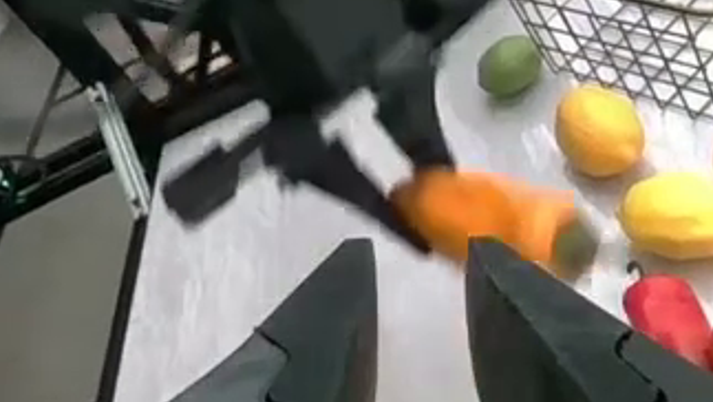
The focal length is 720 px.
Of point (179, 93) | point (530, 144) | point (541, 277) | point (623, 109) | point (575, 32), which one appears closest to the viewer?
point (541, 277)

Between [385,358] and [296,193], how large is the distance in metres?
0.218

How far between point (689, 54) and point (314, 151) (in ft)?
1.233

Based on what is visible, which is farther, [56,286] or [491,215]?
[56,286]

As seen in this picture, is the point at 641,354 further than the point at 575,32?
No

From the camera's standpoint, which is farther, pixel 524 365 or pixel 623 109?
pixel 623 109

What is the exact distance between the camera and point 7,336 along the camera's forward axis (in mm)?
2277

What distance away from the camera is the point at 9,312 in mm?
2364

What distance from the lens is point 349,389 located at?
0.249 ft

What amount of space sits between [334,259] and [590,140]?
0.422m

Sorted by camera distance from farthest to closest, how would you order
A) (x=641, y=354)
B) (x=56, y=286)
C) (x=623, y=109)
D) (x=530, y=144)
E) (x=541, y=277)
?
(x=56, y=286)
(x=530, y=144)
(x=623, y=109)
(x=541, y=277)
(x=641, y=354)

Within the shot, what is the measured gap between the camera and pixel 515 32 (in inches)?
26.59

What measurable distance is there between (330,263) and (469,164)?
1.645 feet

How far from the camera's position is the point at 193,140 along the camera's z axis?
832 mm

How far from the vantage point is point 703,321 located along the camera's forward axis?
1.258 ft

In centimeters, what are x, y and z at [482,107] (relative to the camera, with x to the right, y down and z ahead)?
(11.0, -8.3, 62.5)

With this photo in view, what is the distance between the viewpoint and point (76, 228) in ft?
8.310

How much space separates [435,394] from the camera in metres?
0.464

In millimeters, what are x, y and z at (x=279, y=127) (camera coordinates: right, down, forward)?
(-34, -33, 315)

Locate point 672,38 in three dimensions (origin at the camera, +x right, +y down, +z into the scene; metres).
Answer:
(0.254, -0.131, 0.569)

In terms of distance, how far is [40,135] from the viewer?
3020 mm

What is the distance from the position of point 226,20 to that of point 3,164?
71.4 centimetres

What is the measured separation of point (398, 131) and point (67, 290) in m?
2.179
